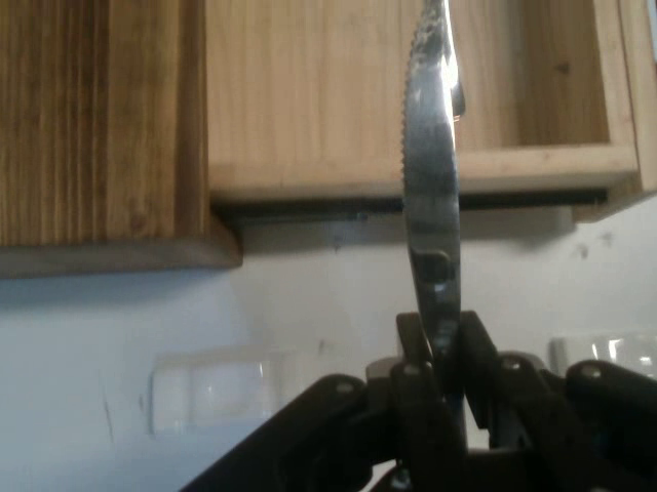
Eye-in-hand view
checking depth order, the point at 517,56 or the point at 105,227 nearer the camera? Answer: the point at 105,227
Is the open drawer @ 349,103 less than 110 centimeters away from where the picture was taken? Answer yes or no. Answer: yes
Between the point at 43,100 and the point at 623,244, which is further from where the shot was taken? Answer: the point at 623,244
